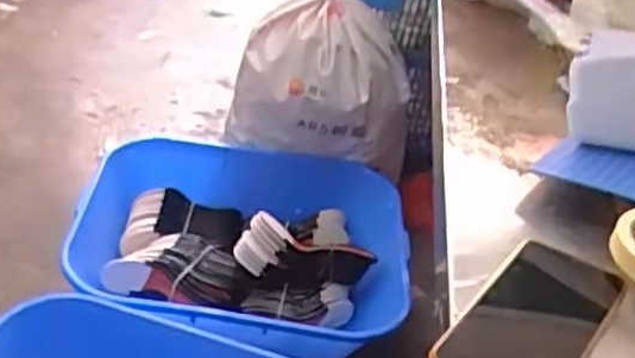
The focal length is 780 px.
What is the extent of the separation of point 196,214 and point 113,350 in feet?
1.46

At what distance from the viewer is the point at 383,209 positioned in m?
1.69

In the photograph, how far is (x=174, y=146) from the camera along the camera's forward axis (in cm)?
169.1

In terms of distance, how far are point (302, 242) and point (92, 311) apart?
0.43 meters

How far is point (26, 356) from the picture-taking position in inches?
46.84

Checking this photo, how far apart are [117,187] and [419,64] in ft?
2.54

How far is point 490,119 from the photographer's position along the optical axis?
742mm

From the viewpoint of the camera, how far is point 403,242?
1.45 m

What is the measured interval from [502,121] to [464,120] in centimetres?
3.5

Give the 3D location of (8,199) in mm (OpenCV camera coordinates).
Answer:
(-694, 45, 1692)

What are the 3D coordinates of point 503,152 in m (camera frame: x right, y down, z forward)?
(0.164, -0.022, 0.709)

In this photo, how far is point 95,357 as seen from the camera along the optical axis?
1.21m

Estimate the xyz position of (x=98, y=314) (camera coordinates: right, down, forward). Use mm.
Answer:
(-356, 220, 1226)

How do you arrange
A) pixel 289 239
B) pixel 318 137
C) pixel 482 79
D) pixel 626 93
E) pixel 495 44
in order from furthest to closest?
pixel 318 137, pixel 289 239, pixel 495 44, pixel 482 79, pixel 626 93

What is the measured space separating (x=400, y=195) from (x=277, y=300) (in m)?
0.42

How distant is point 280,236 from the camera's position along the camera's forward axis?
1454mm

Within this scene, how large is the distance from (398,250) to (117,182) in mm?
627

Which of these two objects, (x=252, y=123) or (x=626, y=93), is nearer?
(x=626, y=93)

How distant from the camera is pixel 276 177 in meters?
1.66

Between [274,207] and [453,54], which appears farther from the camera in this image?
[274,207]

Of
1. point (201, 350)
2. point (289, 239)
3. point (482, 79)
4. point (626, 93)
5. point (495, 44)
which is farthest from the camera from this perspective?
point (289, 239)

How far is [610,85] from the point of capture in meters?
0.63

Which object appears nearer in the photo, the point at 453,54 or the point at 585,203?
the point at 585,203
